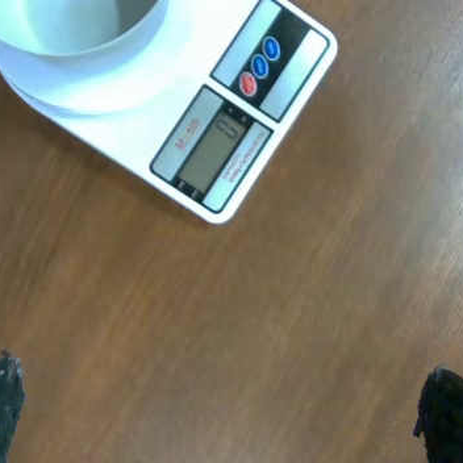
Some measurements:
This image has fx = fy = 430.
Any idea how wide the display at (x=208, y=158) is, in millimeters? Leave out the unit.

22

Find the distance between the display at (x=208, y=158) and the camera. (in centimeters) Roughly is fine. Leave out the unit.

28

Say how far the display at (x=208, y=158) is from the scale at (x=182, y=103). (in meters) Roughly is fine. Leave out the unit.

0.04

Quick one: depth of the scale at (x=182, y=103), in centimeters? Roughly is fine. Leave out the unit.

28

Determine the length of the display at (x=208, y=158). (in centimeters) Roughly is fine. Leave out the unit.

5

